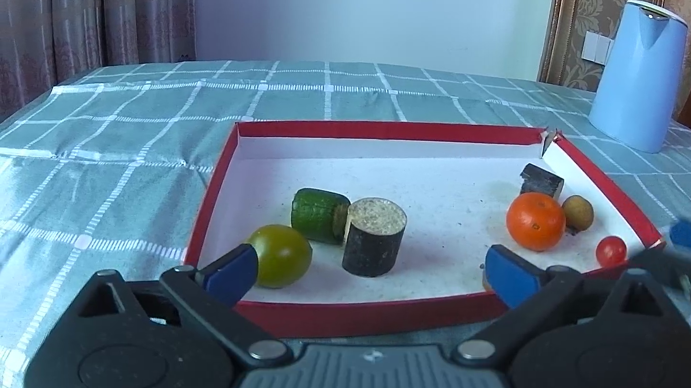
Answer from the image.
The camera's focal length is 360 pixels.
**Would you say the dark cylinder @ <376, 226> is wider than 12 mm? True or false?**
true

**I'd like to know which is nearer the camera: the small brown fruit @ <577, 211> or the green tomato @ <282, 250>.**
the green tomato

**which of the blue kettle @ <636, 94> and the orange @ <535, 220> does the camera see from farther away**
the blue kettle

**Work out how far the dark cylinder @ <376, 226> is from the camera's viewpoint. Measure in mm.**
190 mm

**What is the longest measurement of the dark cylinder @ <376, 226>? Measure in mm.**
46 mm

